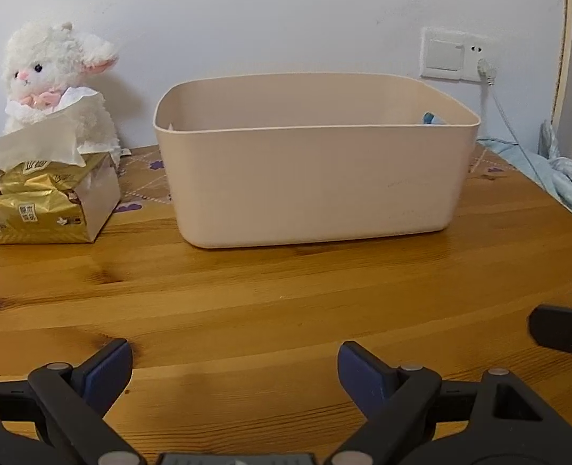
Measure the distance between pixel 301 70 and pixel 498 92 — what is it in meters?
0.416

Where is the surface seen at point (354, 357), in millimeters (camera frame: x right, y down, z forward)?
(23, 41, 126)

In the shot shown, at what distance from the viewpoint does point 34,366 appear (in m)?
0.238

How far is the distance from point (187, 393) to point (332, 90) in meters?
0.385

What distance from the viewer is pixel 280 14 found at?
527 mm

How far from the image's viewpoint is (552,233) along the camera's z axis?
0.392 metres

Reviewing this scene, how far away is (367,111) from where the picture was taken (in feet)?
1.602

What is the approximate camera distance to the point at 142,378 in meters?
0.238

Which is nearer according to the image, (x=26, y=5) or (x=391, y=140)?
(x=391, y=140)

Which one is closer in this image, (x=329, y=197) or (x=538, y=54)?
(x=329, y=197)

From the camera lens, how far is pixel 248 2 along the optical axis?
507mm

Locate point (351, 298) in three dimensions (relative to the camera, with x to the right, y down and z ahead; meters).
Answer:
(0.053, 0.051, 0.309)

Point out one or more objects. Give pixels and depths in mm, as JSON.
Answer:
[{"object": "bench", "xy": [236, 308], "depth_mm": 298}, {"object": "plush lamb", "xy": [58, 84], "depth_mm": 401}, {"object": "gold tissue pack", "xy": [50, 210], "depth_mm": 339}, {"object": "beige bin", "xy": [316, 180], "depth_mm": 312}]

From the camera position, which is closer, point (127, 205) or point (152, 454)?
point (152, 454)

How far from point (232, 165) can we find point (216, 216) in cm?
5.1

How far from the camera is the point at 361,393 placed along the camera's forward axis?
4.70 inches

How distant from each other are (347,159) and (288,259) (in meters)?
0.103

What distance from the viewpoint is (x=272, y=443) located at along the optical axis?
20.5cm
